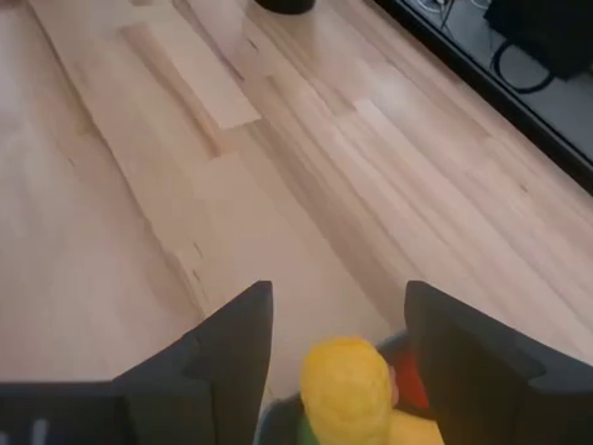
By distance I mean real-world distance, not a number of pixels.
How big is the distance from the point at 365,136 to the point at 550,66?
217.6 cm

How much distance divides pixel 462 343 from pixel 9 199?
32.9cm

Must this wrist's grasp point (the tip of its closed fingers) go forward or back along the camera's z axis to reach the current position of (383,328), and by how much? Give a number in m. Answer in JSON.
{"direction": "forward", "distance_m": 0.178}

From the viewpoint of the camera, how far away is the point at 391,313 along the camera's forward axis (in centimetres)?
29.4

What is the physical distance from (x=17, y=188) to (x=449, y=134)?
38.9 centimetres

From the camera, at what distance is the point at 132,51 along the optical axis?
40.5 cm

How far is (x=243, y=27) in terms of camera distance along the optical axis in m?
0.46

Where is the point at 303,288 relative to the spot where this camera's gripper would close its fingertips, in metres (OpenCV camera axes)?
(-0.008, 0.029, 0.185)

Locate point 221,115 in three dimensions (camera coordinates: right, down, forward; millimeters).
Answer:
(-69, -99, 375)

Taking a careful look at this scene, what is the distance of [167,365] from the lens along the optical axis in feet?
0.20

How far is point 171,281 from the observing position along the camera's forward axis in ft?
0.92

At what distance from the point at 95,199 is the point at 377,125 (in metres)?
0.27

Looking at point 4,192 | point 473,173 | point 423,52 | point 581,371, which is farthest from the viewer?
point 423,52

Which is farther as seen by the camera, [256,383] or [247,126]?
[247,126]

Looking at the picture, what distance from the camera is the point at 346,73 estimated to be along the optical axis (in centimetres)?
44.1

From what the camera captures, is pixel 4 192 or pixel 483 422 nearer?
pixel 483 422

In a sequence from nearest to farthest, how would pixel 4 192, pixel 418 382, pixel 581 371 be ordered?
pixel 581 371 < pixel 418 382 < pixel 4 192

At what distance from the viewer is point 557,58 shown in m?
2.01

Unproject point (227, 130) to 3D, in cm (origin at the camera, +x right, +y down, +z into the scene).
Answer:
(-6.2, -8.4, 36.7)

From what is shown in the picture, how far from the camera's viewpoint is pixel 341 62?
1.476ft

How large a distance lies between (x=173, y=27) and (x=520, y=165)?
396 mm

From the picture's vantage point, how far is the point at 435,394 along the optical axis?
8.7 cm

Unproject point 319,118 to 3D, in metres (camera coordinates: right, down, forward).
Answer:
(0.023, -0.103, 0.395)

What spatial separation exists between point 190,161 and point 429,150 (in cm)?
22.9

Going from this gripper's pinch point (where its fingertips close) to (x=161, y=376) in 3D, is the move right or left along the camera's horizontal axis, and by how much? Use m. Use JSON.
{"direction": "left", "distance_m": 0.033}

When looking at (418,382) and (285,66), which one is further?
(285,66)

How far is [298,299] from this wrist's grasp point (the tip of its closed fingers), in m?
0.18
